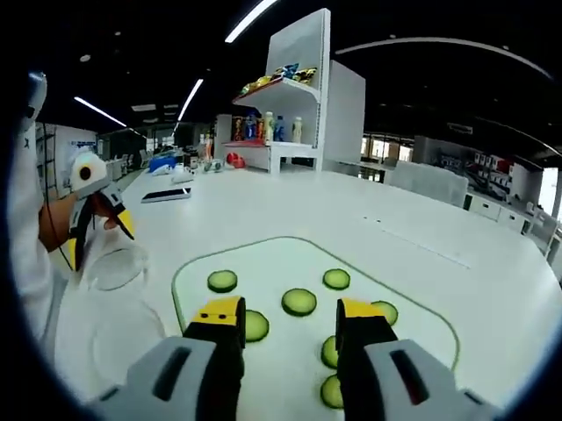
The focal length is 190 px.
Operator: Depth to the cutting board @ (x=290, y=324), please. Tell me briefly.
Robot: About 13.7 cm.
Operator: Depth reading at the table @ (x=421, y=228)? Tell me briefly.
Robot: 35.7 cm, roughly.
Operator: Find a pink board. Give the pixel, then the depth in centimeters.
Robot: I'd need a view that shows the pink board, and this one doesn't.
